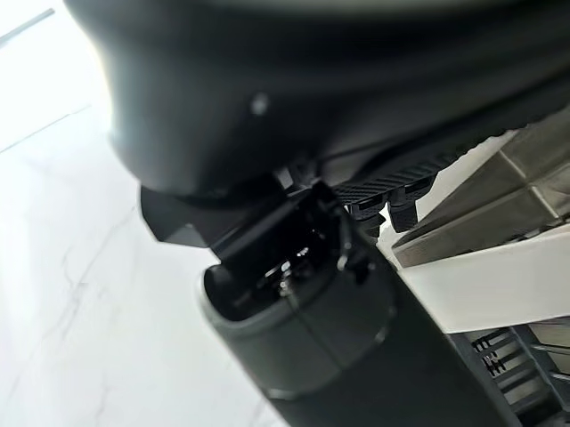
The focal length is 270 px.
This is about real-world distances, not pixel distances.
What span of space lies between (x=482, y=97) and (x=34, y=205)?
73.8 centimetres

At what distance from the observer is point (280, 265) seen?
0.234 feet

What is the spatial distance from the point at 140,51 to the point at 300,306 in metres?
0.056

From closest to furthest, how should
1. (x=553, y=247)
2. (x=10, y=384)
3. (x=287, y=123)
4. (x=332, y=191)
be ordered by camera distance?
(x=287, y=123) < (x=332, y=191) < (x=553, y=247) < (x=10, y=384)

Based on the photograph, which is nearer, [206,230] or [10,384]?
[206,230]

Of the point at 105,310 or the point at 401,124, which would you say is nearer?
the point at 401,124

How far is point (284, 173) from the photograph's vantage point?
67 mm

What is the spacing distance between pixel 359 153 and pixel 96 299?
22.20 inches

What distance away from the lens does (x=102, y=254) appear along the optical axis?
0.503 meters

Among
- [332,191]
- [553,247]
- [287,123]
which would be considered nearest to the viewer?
[287,123]

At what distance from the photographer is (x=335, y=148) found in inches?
2.46

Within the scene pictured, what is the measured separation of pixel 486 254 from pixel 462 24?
0.127 m

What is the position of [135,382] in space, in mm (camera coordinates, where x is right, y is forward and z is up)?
(-241, 434, -260)

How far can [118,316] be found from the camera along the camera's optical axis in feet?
1.524

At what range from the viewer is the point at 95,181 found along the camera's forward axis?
1.824 feet

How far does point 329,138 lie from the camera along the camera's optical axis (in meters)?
0.059

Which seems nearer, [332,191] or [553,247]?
[332,191]

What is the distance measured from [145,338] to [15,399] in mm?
224

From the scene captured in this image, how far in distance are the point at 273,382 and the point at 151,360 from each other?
0.476 metres

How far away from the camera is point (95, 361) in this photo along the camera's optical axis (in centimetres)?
44.4

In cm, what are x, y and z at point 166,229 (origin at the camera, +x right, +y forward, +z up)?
(-3.2, 7.3, -0.2)

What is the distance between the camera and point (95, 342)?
0.454 meters

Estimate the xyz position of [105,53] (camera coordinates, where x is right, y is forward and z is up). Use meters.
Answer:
(-0.029, 0.044, 0.028)
